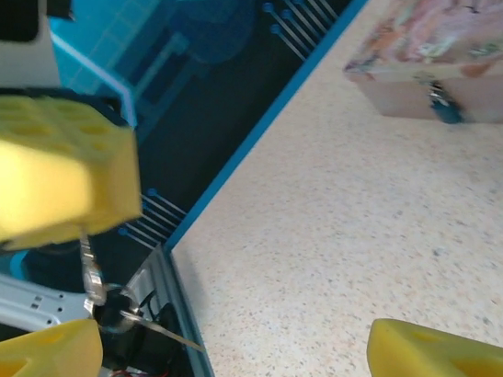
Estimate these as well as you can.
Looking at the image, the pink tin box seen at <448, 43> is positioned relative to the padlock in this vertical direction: up.
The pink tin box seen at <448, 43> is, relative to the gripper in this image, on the right.
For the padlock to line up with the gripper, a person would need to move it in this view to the left.
